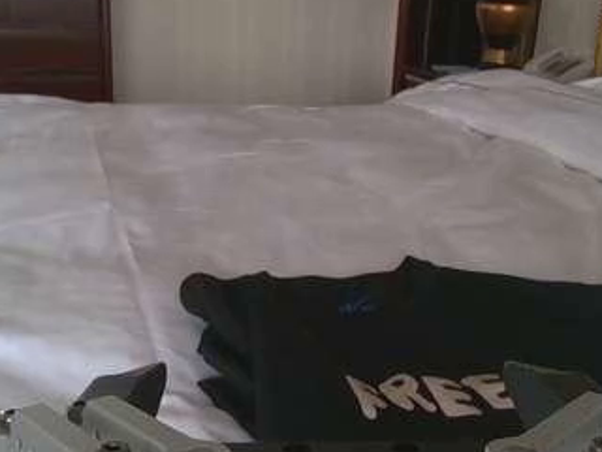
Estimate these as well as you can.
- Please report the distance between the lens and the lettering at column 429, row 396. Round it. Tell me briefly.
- I'd say 59 cm.
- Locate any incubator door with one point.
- I don't see any incubator door in this image.
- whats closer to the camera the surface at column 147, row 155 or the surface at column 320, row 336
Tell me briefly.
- The surface at column 320, row 336 is closer to the camera.
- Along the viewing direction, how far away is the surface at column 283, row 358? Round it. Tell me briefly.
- Looks like 58 cm.
